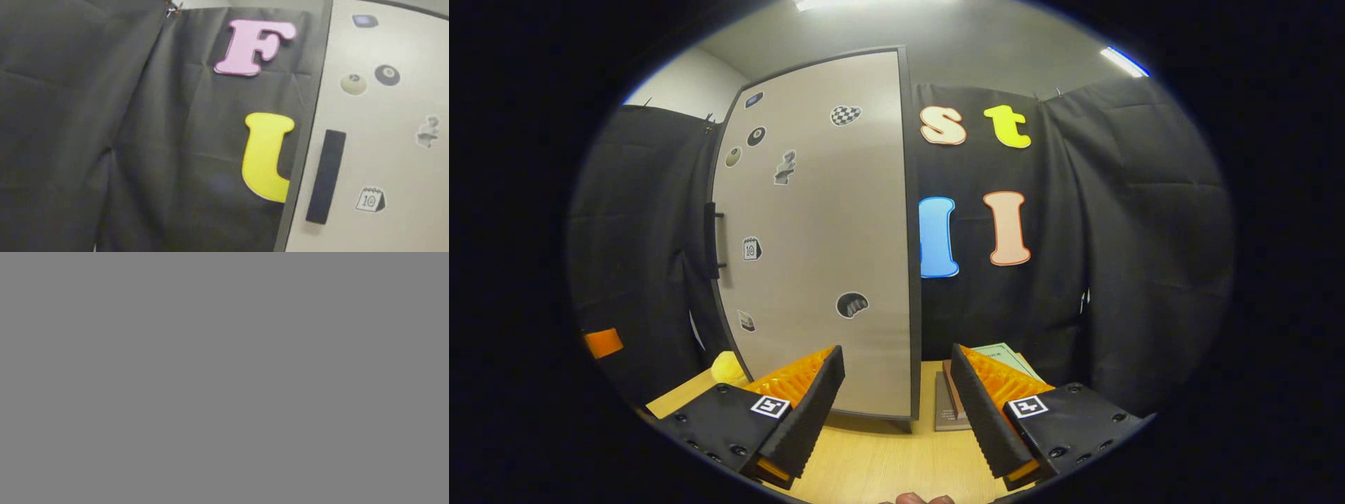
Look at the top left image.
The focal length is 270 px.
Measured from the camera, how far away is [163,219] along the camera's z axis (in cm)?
87.5

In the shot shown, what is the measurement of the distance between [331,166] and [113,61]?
3.232 ft

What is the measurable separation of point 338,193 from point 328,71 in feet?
0.713

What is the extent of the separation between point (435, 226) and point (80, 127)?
3.396 feet

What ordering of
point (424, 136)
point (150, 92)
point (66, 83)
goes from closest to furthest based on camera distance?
1. point (424, 136)
2. point (66, 83)
3. point (150, 92)

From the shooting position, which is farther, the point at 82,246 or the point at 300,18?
the point at 300,18

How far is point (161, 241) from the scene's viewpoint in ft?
2.830

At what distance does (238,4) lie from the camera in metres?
3.050

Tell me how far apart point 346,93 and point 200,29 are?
0.964 m

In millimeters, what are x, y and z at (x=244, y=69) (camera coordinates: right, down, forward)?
(73, -257, 1050)

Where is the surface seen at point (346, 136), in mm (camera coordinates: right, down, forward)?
(175, 10, 359)

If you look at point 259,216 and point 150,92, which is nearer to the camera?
point 259,216

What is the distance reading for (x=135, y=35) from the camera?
44.49 inches

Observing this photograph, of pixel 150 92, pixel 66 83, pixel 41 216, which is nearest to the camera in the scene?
pixel 41 216

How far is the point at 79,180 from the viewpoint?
844mm

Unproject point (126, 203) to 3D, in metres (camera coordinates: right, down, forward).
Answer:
(-0.380, 0.310, 0.933)

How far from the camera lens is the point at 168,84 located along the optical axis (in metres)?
1.076

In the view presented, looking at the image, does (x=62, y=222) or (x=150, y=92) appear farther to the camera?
(x=150, y=92)

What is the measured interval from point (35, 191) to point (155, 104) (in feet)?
1.875

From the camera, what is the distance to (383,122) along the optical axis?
343 mm

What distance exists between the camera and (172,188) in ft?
2.960

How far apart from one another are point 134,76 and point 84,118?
31.0 centimetres

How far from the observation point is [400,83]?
348 millimetres
